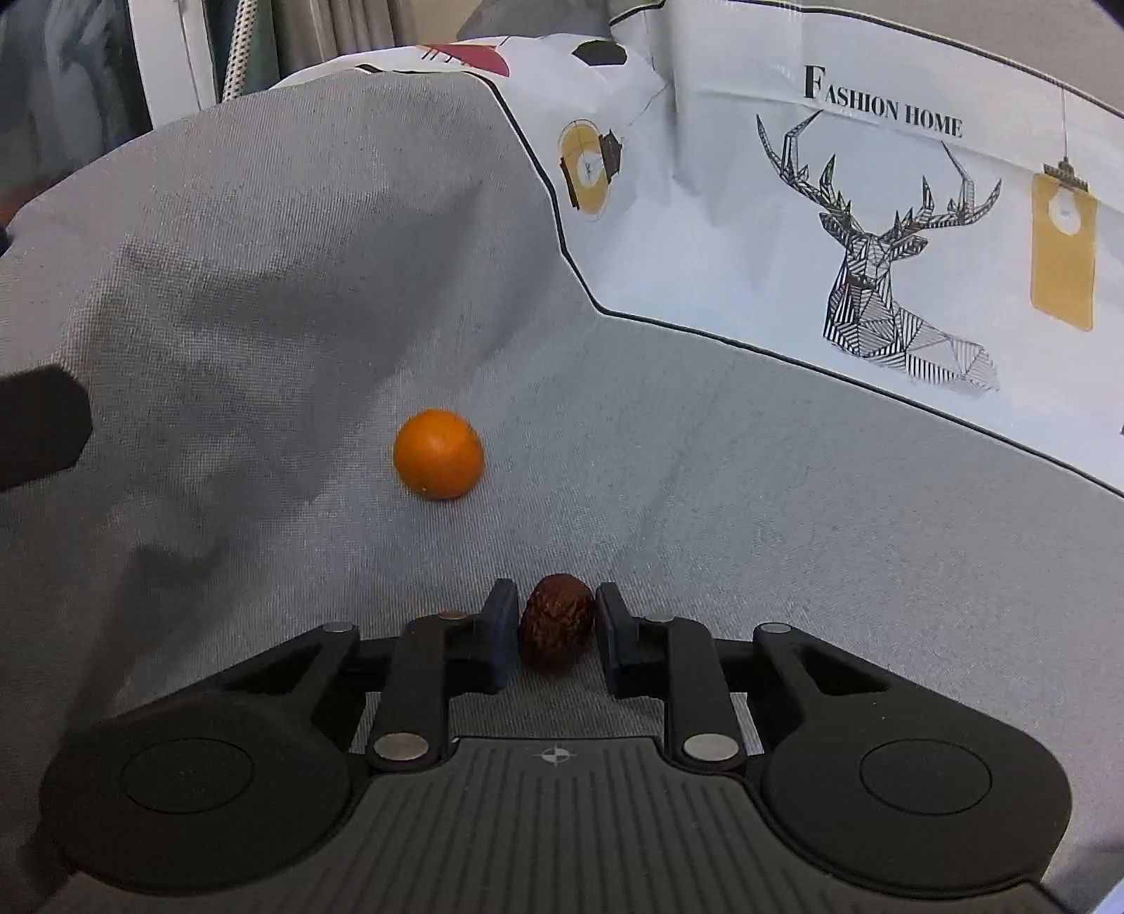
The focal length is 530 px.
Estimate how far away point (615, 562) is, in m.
0.194
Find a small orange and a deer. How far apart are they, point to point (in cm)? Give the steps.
Small orange: pixel (438, 454), depth ~ 20.5 cm
Deer: pixel (867, 311), depth ~ 28.4 cm
Offset across the image ~ 26.3 cm
Depth offset = 28.4 - 20.5 = 7.9 cm
Total distance = sqrt(offset across the image**2 + depth offset**2) = sqrt(26.3**2 + 7.9**2) = 27.5 cm
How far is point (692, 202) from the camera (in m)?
0.360
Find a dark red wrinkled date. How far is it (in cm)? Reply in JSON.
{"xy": [557, 621], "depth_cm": 14.4}
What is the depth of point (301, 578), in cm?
19.4
